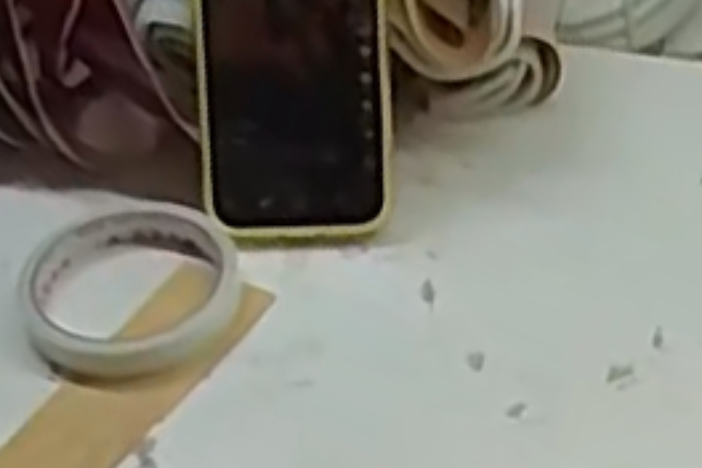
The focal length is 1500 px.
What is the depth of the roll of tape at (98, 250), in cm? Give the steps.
Edge pixels: (19, 293), (243, 293)
Physical span ≈ 9.2 cm
Span in pixels = 243 - 19 = 224 px
Distance = focal length * physical span / span in pixels = 1500 * 9.2 / 224 = 61.6 cm
